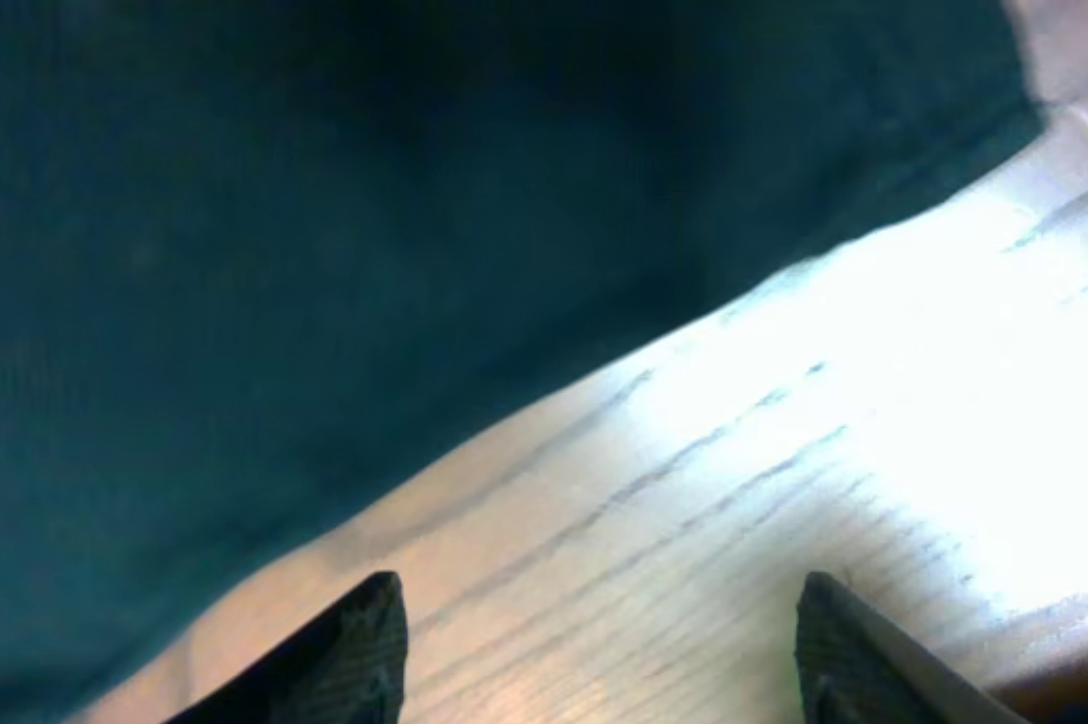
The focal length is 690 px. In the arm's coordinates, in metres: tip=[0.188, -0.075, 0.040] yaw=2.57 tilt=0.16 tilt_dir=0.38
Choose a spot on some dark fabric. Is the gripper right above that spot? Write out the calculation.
Dark fabric: at (317, 218)
Spot straight below the gripper: (627, 404)
Error right in the image ≈ -0.058 m
Error up in the image ≈ 0.037 m
Image right, in the arm's axes = (cos(yaw), sin(yaw)) = (cos(2.57), sin(2.57)) = (-0.841, 0.541)
Image up, in the arm's axes = (-sin(yaw), cos(yaw)) = (-0.541, -0.841)
Move = error right · image right + error up · image up = -0.058 · (-0.841, 0.541) + 0.037 · (-0.541, -0.841) = (0.029, -0.062) m
Target = tip + move = (0.188, -0.075) + (0.029, -0.062) = (0.217, -0.137) m
Distance to move = √(0.029² + (-0.062)²) = 0.068 m
Lined up (within 0.02 m)? 0.068 ≥ 0.02, so no
